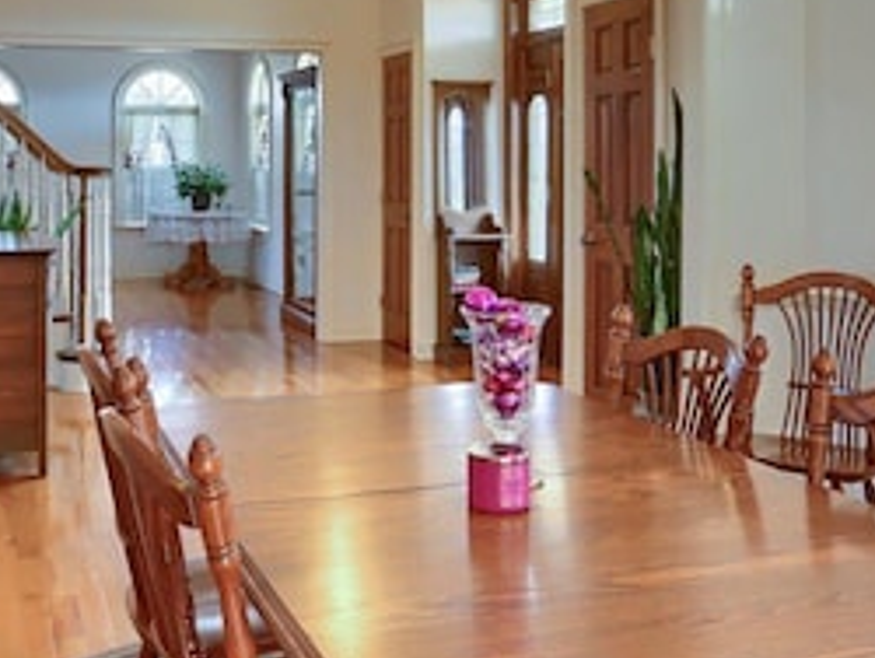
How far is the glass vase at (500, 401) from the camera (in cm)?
169.3
